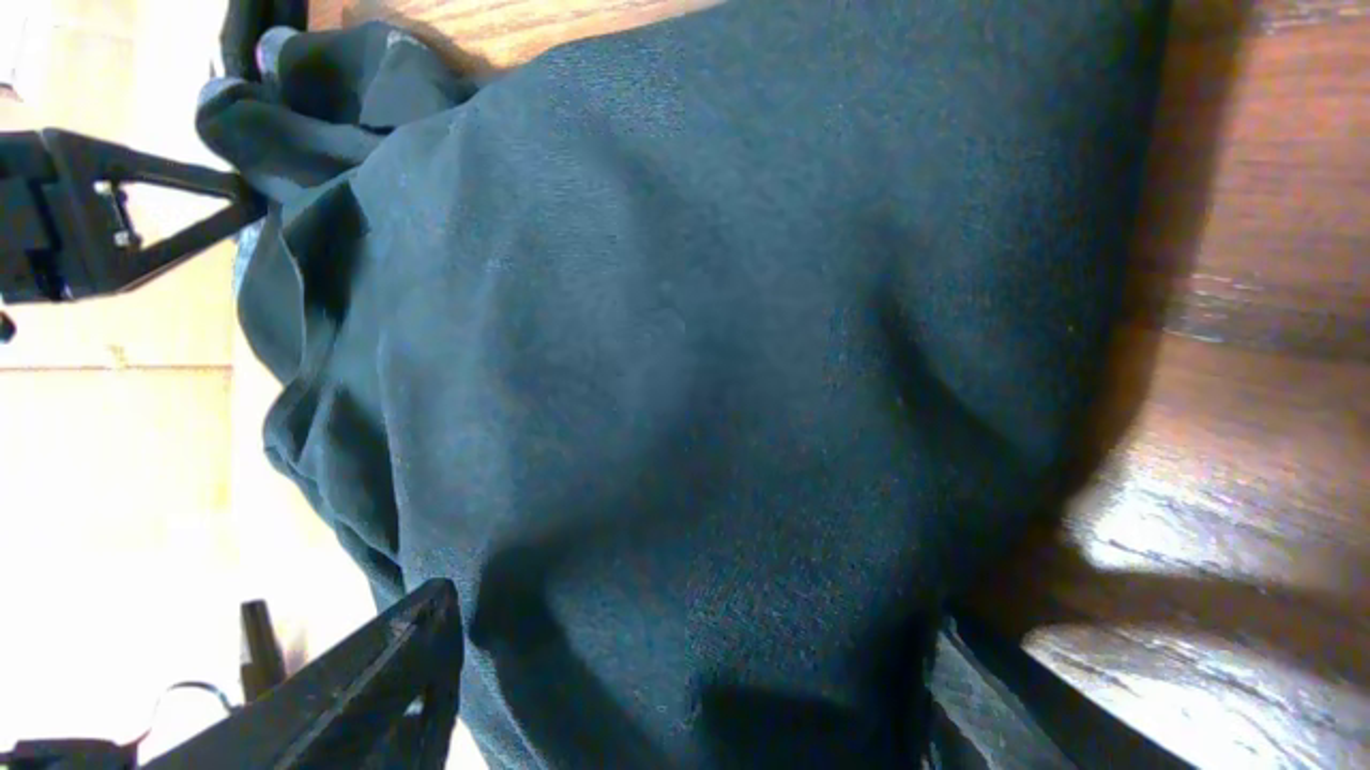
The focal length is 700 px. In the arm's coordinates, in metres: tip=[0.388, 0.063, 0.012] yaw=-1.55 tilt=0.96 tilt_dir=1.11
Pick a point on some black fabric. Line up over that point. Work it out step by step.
Black fabric: at (677, 300)
Spot straight below the gripper: (677, 636)
Error right in the image ≈ -0.008 m
Error up in the image ≈ 0.046 m
Image right, in the arm's axes = (cos(yaw), sin(yaw)) = (cos(-1.55), sin(-1.55)) = (0.021, -1.000)
Image up, in the arm's axes = (-sin(yaw), cos(yaw)) = (1.000, 0.021)
Move = error right * image right + error up * image up = -0.008 * (0.021, -1.000) + 0.046 * (1.000, 0.021) = (0.046, 0.009) m
Goal = tip + move = (0.388, 0.063) + (0.046, 0.009) = (0.434, 0.072) m
Length of the move = sqrt(0.046^2 + 0.009^2) = 0.047 m
Lined up already (within 0.02 m)? 0.047 >= 0.02, so no
